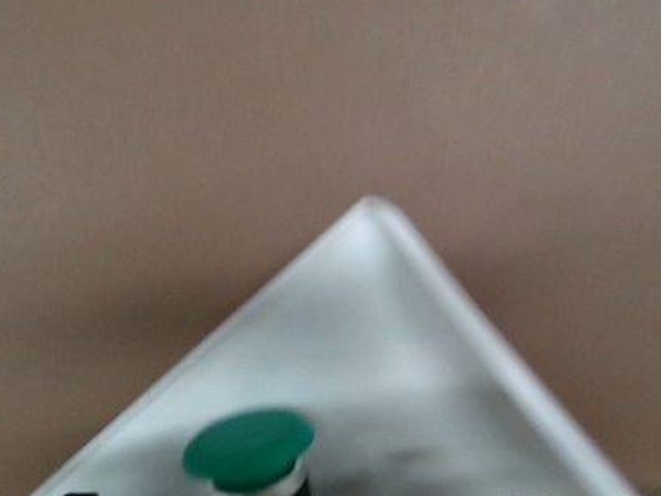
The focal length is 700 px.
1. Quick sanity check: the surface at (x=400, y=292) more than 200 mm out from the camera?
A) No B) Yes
B) Yes
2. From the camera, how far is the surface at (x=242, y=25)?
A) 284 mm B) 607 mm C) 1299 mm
A) 284 mm
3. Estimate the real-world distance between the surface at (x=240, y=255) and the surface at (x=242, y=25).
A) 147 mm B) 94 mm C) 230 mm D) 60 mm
B) 94 mm
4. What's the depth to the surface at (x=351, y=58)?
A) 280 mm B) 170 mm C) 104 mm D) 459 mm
A) 280 mm
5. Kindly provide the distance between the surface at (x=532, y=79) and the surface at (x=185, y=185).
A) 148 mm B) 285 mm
A) 148 mm
